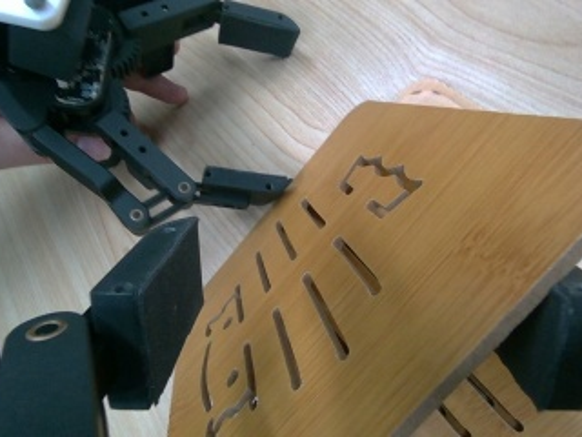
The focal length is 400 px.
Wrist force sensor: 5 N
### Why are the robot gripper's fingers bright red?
They aren't red; the gripper's fingers are black.

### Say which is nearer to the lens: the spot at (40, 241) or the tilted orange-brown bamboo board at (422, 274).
the tilted orange-brown bamboo board at (422, 274)

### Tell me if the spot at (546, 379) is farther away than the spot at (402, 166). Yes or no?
no

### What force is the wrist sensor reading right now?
5 N

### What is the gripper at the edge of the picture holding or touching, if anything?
It seems to have a flat wooden piece with cut-out shapes between its jaws.

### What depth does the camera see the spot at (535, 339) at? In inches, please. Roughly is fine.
3 inches

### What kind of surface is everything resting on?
It's a light surface with a wood-grain pattern.

